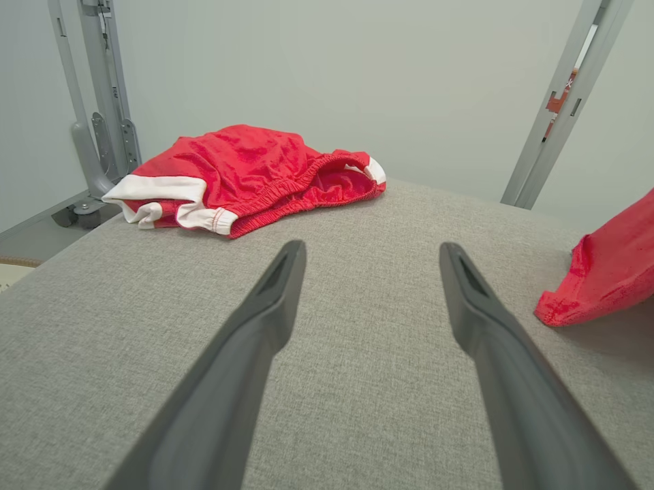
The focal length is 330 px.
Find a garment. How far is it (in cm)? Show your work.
Pixel: (236, 177)
Endpoints: (121, 207), (364, 152)
Size in pixels = sqrt((364 - 121)**2 + (207 - 152)**2) = 249 px
True size ~ 27.0 cm
Depth = focal length * true size / size in pixels = 330 * 27.0 / 249 = 35.8 cm
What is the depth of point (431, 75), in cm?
67.3
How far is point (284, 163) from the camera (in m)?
0.38
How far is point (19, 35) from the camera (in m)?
0.59
